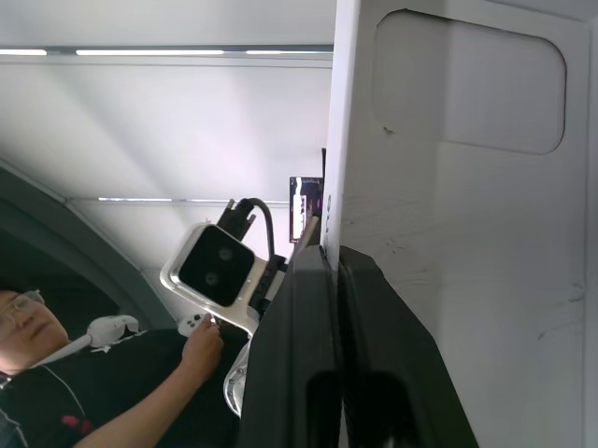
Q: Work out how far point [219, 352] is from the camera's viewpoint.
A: Depth: 83.7 cm.
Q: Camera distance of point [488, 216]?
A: Maybe 13.4 cm.
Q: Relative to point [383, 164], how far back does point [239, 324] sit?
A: Approximately 10.5 cm.
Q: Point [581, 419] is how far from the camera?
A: Point [581, 419] sits about 13.2 cm away.
